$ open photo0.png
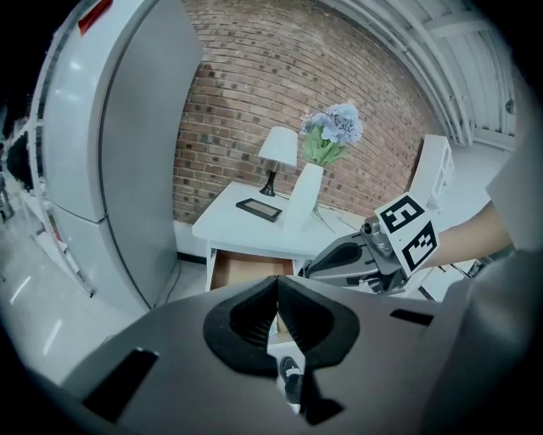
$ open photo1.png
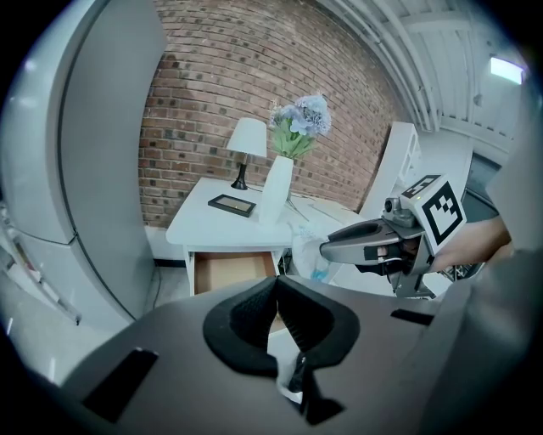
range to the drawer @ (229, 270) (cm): 48
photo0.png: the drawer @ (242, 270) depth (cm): 48
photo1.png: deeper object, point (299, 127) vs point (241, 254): point (241, 254)
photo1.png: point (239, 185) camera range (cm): 70
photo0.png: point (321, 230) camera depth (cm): 49
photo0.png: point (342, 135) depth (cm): 24
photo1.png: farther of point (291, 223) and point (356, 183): point (356, 183)
